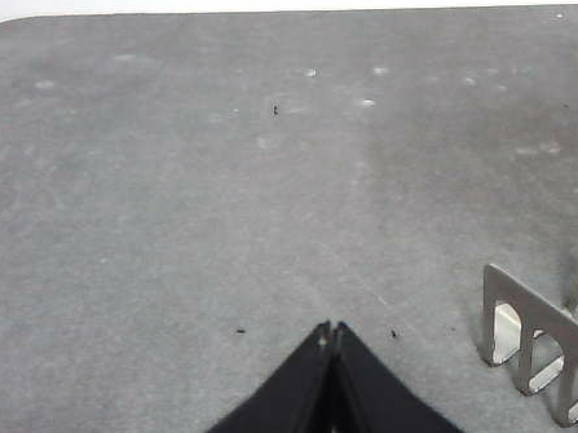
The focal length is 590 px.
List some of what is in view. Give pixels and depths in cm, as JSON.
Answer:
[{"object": "table", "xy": [168, 171], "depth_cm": 41.7}]

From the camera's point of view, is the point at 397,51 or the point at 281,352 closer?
the point at 281,352

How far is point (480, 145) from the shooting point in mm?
421

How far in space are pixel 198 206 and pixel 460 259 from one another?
16.6 cm

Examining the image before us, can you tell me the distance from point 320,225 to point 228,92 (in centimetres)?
22.4

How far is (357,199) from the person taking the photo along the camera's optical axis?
0.371 m

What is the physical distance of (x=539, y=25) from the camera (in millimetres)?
638

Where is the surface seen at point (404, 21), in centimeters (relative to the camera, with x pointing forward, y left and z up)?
(67.5, -13.3, 22.6)

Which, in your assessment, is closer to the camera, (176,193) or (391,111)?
(176,193)

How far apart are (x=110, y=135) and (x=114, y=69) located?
0.482ft

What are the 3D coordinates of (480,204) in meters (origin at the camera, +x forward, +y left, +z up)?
(0.358, -0.119, 0.007)

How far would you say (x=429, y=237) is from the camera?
0.334 metres

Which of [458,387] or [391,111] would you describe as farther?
[391,111]

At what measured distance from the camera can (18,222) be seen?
0.376 m

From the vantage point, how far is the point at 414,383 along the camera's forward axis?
25.0cm

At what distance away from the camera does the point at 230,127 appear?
468 mm

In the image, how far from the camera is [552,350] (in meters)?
0.258

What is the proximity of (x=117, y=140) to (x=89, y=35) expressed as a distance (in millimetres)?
277
